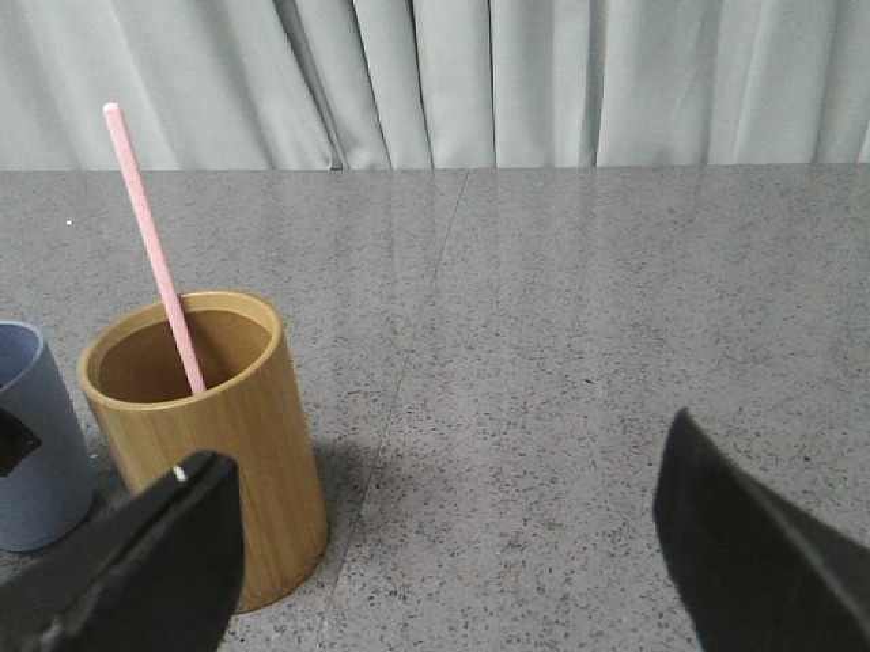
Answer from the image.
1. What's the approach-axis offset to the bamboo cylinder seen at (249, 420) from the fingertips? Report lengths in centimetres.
13.4 cm
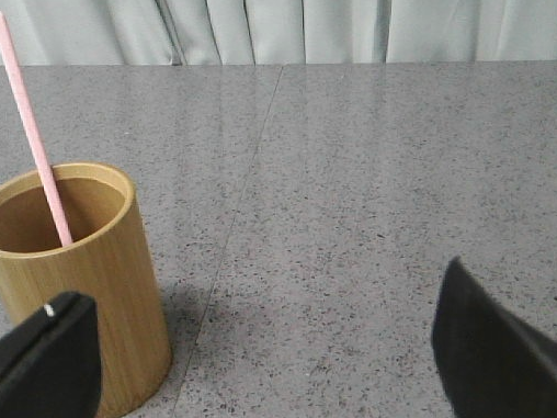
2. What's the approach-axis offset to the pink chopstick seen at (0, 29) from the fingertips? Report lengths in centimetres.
20.3 cm
